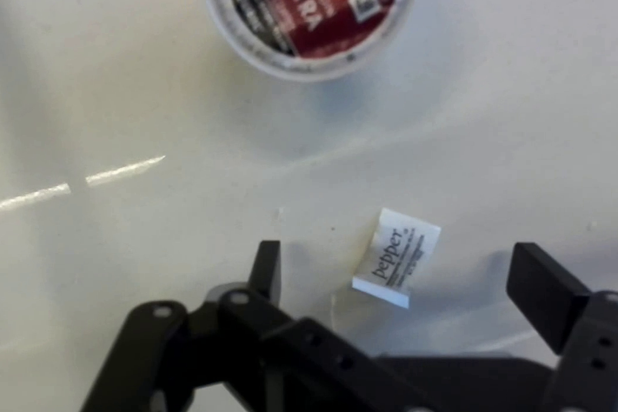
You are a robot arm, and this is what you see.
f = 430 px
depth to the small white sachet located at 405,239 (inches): 6.7
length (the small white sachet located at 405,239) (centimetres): 3.6
